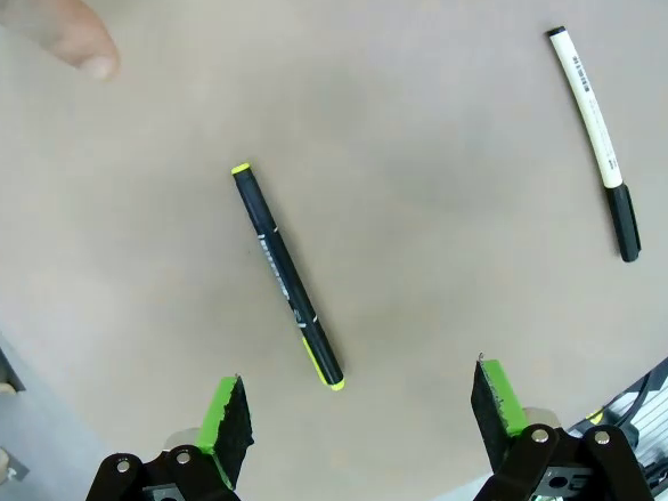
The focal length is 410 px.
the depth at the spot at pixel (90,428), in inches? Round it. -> 10 inches
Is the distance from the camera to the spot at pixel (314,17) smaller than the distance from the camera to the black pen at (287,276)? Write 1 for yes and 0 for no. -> 1
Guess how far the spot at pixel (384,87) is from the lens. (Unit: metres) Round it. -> 0.18 metres
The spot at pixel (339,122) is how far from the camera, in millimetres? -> 185 millimetres
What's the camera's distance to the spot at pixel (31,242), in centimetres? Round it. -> 21 centimetres
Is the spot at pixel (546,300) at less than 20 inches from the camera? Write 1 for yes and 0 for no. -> 1
